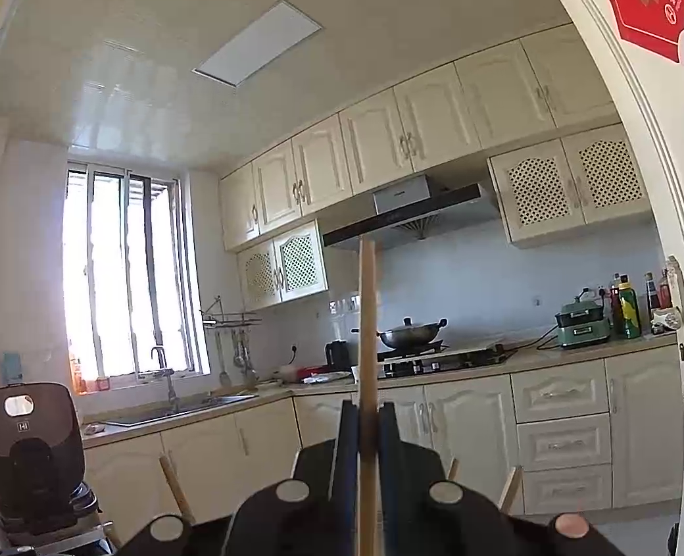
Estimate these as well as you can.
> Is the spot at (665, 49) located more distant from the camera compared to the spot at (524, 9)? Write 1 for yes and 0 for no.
0
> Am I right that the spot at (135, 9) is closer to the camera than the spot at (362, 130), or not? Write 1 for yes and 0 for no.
1
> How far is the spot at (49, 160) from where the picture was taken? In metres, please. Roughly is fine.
~1.8 m
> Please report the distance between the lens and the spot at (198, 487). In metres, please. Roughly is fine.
~1.5 m
